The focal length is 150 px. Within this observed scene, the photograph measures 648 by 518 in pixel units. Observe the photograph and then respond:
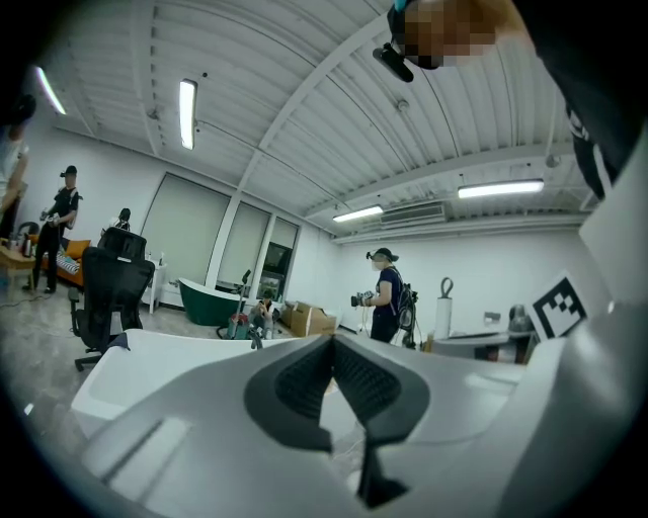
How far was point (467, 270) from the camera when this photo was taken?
7.360 feet

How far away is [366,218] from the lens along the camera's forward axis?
3.464 m

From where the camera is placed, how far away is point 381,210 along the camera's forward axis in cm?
247.5

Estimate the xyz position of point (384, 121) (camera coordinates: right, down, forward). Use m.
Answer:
(0.598, -1.452, 1.233)

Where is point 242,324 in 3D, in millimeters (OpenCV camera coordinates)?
(-1177, 909, 1849)

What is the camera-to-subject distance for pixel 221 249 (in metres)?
2.698

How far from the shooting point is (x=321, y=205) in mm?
3240

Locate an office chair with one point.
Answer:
(106, 294)

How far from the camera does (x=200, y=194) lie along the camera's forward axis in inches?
96.14

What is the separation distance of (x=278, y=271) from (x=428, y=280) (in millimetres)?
3390

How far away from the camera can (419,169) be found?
5.559 feet

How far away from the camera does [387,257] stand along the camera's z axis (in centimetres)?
157.0

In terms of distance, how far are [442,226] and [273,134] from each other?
2988 millimetres

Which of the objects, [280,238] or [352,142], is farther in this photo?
[280,238]

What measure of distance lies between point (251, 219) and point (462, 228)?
421.2cm

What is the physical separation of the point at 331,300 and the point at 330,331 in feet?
4.568

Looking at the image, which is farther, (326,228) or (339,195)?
(326,228)

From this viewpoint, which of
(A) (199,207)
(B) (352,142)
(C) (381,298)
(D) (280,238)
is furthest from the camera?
(D) (280,238)
